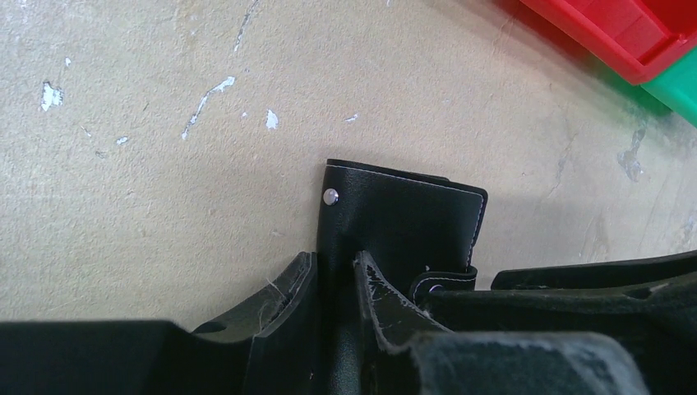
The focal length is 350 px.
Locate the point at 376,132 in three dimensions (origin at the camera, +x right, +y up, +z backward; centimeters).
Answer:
(1.1, 3.2, -16.6)

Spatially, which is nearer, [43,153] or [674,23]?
[43,153]

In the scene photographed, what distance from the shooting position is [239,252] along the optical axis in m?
0.14

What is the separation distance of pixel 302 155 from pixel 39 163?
88 millimetres

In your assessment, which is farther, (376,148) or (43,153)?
(376,148)

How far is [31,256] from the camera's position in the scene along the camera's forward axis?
112 mm

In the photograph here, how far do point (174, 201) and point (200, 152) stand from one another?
0.067 feet

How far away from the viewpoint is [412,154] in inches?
6.90

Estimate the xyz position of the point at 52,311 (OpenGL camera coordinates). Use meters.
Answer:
(-0.100, -0.036, -0.115)

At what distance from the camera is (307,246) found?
154 millimetres

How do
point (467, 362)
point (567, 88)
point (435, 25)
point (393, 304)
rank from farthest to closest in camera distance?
point (567, 88) → point (435, 25) → point (393, 304) → point (467, 362)

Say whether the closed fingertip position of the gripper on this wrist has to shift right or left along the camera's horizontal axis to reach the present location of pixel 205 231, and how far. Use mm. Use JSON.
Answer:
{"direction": "left", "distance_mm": 49}

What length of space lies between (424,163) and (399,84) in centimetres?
4.1

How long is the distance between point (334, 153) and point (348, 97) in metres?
0.03

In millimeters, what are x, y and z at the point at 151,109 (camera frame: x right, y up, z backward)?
(-72, 32, -125)

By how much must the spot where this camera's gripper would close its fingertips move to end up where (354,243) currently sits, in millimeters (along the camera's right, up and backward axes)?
(8, 7, -2)

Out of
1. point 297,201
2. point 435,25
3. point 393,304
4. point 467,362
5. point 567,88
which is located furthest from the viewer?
point 567,88

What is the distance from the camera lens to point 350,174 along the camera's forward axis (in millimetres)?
148

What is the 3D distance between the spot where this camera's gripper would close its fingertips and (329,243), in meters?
0.008

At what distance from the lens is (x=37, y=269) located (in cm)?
11.3

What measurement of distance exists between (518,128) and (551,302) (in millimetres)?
136

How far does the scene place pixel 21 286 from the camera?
0.11 m

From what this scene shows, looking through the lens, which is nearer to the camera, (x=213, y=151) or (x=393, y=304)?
(x=393, y=304)

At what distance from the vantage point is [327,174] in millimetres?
150

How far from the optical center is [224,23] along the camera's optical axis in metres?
0.13

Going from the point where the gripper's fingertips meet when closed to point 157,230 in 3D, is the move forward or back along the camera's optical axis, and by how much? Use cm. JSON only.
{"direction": "back", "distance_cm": 2.0}

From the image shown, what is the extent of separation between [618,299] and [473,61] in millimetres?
144
